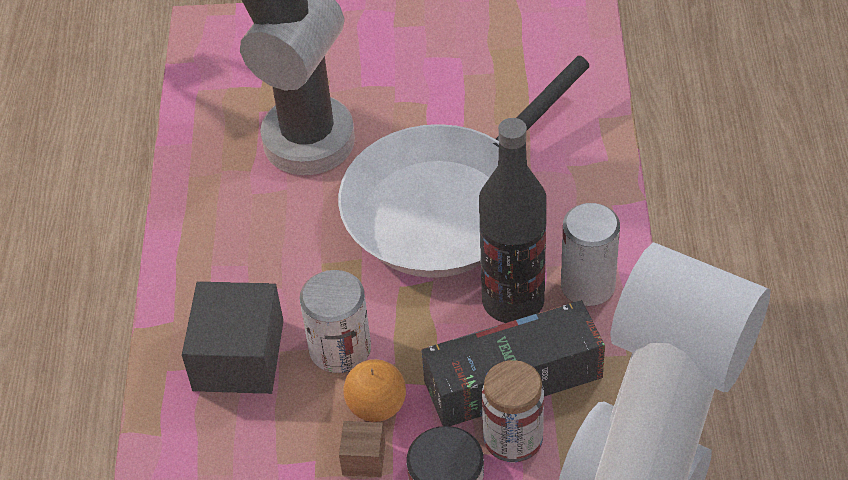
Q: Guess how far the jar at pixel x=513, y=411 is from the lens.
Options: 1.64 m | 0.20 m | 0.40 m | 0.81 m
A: 1.64 m
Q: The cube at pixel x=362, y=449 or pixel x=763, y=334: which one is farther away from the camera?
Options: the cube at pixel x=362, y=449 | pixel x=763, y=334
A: pixel x=763, y=334
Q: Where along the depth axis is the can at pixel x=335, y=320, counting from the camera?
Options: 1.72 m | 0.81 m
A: 1.72 m
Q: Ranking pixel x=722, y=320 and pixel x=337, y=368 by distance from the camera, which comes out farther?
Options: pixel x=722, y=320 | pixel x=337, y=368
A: pixel x=337, y=368
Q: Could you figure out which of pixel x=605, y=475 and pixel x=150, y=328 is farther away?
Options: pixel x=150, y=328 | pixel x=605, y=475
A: pixel x=150, y=328
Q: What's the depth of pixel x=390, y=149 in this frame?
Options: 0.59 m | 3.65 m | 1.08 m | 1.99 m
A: 1.99 m
